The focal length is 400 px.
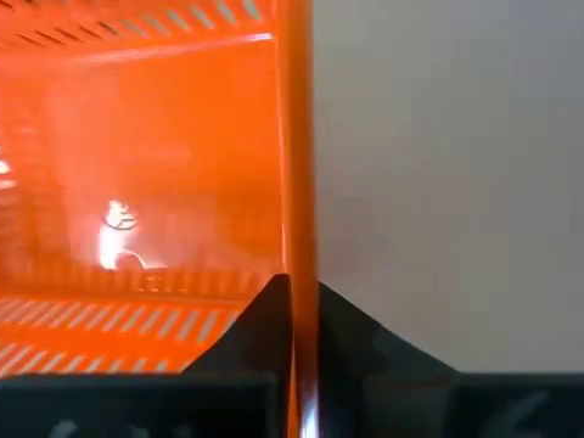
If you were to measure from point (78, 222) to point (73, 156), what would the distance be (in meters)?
0.033

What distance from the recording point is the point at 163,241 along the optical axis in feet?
0.572

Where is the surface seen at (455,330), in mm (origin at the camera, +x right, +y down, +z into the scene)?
(49, 34, 123)

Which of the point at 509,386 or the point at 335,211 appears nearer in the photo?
the point at 509,386

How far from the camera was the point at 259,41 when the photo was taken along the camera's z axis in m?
0.165

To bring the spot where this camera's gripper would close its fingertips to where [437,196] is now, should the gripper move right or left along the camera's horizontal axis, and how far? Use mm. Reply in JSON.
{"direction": "right", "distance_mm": 50}

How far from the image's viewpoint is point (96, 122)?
0.183m

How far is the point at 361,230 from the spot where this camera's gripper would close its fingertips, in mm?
47

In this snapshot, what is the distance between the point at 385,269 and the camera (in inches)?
5.43

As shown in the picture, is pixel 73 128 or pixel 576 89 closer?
pixel 576 89

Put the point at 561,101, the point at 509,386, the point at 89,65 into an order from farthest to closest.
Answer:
the point at 89,65
the point at 561,101
the point at 509,386

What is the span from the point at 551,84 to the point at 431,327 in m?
0.097

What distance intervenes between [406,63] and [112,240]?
154mm

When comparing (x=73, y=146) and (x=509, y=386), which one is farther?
(x=73, y=146)

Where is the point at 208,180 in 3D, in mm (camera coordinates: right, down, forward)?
(-37, -17, 171)

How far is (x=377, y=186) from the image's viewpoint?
0.499ft

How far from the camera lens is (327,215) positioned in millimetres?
154

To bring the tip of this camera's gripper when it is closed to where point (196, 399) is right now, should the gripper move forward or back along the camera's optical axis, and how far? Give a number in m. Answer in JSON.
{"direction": "back", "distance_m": 0.076}

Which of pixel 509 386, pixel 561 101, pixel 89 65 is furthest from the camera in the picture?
pixel 89 65

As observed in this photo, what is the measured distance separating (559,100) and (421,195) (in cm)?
5.6

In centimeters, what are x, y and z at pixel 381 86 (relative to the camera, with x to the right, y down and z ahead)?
(3.8, -5.6, 17.1)

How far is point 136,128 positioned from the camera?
179 mm

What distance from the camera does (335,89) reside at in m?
0.179

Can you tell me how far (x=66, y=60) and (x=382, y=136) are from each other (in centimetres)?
15.5

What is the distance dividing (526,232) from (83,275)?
0.184 meters

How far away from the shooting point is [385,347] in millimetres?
67

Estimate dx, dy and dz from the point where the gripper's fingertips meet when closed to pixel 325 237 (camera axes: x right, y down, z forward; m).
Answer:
(0.012, -0.013, 0.041)
